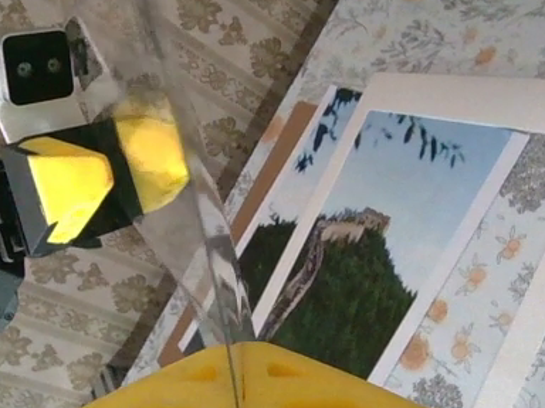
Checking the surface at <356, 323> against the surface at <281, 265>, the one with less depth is the surface at <356, 323>.
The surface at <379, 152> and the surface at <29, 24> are 0.467 meters apart.
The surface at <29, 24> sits 0.676 meters from the camera.
